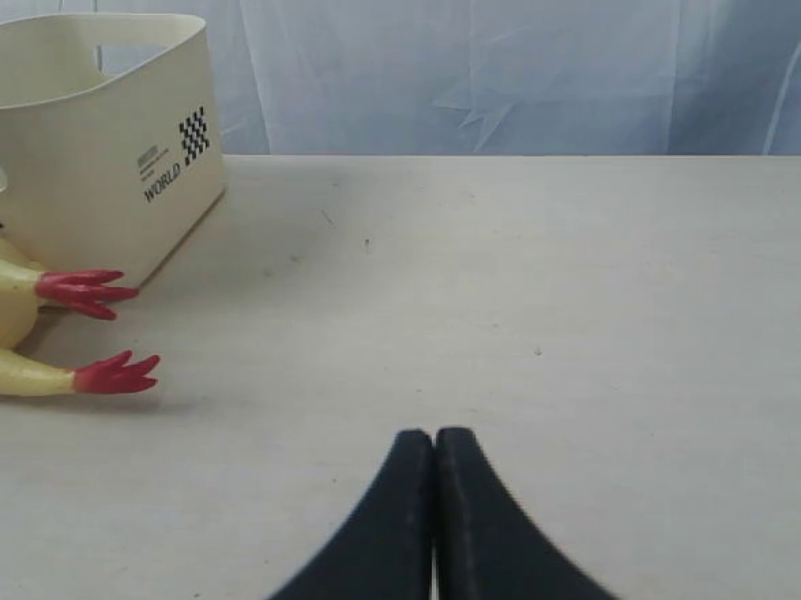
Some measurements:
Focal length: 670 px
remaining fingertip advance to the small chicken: 23.8 cm.
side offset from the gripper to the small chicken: Left: 21.1 cm.
